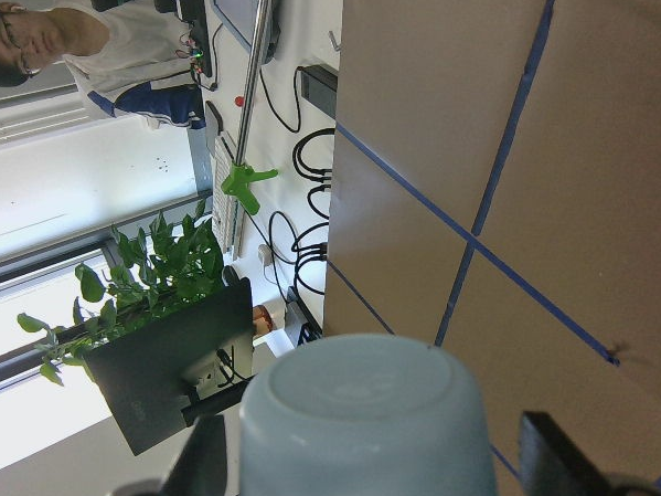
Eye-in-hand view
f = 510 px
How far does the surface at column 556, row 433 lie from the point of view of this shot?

131 mm, roughly.

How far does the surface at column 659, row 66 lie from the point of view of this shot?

300 mm, roughly.

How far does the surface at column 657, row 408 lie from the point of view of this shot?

390 mm, roughly.

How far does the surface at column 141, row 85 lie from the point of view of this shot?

1463 mm, roughly.

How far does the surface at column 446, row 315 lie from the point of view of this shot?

583 mm, roughly.

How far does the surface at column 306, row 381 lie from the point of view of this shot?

131 mm, roughly.

